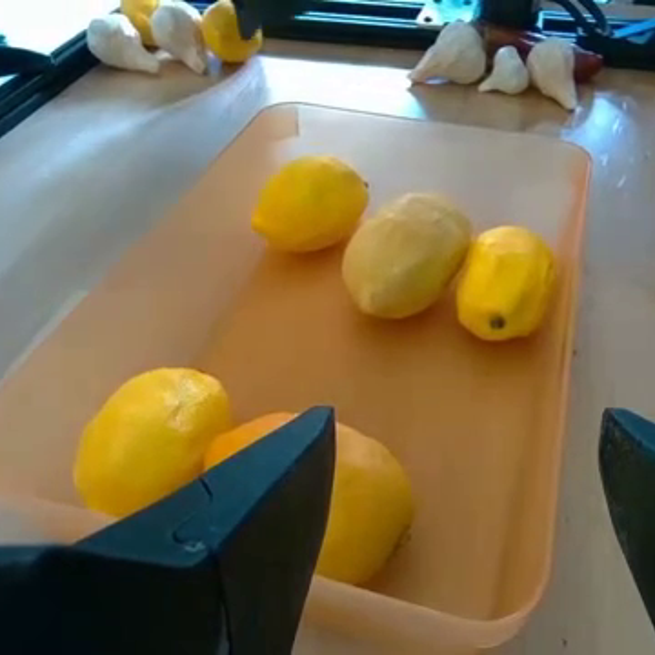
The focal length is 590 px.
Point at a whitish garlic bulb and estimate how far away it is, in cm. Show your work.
Location: (453, 60)
Edge pixels: (432, 46), (478, 79)
Size in the image = sqrt((478 - 432)**2 + (79 - 46)**2) = 57 px
True size ~ 4.7 cm
Depth = focal length * true size / size in the image = 590 * 4.7 / 57 = 48.6 cm
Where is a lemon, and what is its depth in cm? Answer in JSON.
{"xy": [150, 430], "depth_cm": 20.1}
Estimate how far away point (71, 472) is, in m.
0.223
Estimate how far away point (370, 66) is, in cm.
53.0
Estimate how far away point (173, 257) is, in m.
0.280
